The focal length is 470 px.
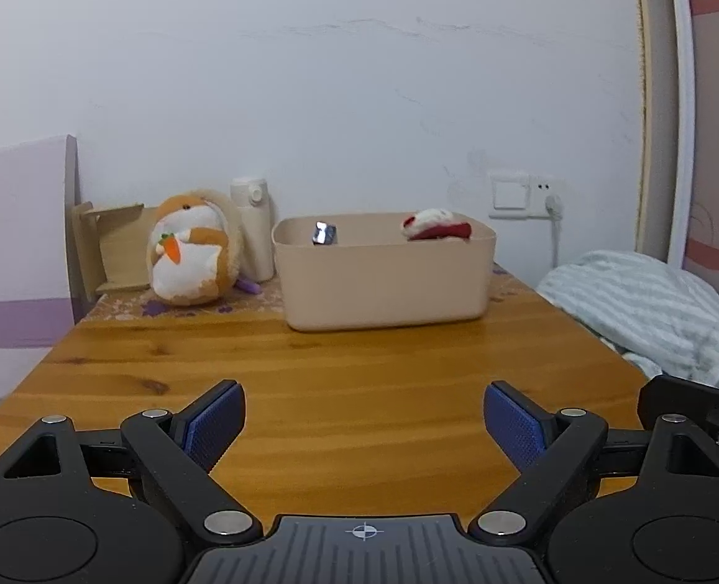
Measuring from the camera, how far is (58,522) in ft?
0.17

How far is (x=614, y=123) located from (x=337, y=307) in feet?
2.42

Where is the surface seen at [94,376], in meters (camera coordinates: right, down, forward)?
(-0.313, 0.103, 0.479)

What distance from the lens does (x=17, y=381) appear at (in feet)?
2.37

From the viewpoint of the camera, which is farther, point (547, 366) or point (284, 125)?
point (284, 125)

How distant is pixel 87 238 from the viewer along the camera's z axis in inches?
28.54

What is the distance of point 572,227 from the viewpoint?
2.975ft

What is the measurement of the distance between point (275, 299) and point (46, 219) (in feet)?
1.50

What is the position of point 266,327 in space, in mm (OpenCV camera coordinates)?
(-126, 49, 621)

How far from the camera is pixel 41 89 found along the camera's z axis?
679mm

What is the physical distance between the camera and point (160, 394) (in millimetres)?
454

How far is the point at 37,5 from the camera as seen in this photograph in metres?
0.62

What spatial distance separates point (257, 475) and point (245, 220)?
504 millimetres

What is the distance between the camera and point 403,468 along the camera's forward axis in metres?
0.35

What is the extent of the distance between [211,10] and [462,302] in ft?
2.15

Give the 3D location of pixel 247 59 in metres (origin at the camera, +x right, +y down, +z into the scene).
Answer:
(-0.199, -0.407, 0.727)

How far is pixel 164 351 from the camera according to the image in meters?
0.55

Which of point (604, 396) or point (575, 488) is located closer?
point (575, 488)

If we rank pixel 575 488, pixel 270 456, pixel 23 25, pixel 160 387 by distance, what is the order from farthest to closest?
pixel 23 25, pixel 160 387, pixel 270 456, pixel 575 488

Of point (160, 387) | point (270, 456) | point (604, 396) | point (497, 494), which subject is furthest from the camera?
point (160, 387)

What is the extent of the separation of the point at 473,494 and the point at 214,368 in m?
0.32

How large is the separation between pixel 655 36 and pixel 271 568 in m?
1.15

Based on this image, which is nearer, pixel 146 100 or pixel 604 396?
pixel 604 396
